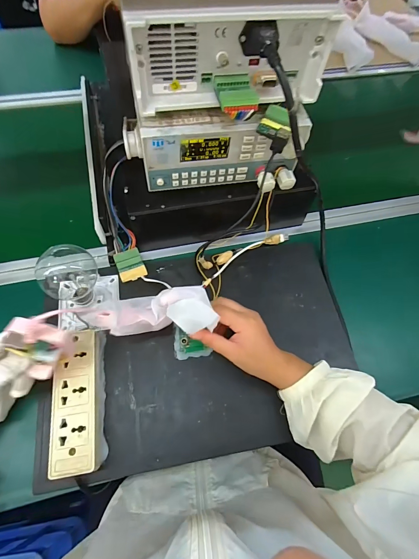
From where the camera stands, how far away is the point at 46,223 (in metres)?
0.921

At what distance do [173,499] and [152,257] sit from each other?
36.8cm

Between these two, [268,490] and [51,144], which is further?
[51,144]

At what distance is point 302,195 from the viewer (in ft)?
1.710

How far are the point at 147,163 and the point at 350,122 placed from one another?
858 millimetres

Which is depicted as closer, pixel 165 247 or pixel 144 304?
pixel 144 304

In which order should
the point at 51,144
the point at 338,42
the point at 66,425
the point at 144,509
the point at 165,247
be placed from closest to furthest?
1. the point at 66,425
2. the point at 144,509
3. the point at 165,247
4. the point at 338,42
5. the point at 51,144

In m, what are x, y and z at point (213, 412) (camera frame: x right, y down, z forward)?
(0.005, 0.179, 0.400)

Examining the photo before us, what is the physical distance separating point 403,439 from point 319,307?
196 millimetres

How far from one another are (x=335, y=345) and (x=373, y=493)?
7.44 inches

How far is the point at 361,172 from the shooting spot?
961 millimetres

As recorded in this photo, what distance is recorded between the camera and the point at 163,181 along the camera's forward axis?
40.4cm

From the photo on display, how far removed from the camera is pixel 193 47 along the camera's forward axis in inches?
12.00

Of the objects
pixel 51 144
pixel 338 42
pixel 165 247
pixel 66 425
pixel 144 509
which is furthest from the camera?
pixel 51 144

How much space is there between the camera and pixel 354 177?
38.45 inches

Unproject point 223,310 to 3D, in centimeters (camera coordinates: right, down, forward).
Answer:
(1.8, 3.8, 36.8)

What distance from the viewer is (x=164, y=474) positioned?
475 mm

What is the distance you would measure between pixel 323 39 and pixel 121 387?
1.577ft

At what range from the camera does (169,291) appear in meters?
0.385

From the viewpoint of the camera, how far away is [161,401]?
40.3cm

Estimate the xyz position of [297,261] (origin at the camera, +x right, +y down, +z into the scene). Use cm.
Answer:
(15.2, -3.1, 51.2)

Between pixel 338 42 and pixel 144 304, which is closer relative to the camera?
pixel 144 304
